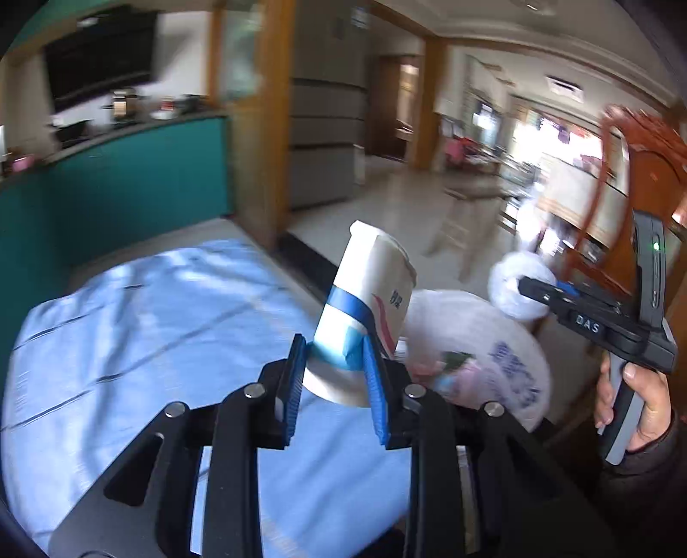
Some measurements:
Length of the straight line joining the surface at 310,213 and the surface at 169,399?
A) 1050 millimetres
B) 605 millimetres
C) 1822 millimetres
C)
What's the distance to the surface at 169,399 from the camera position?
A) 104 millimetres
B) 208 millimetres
B)
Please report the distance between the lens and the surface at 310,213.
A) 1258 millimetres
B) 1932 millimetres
B)
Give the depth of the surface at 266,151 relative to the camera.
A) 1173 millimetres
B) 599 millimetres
A)
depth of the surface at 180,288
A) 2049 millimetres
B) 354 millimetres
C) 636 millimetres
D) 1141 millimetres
B)
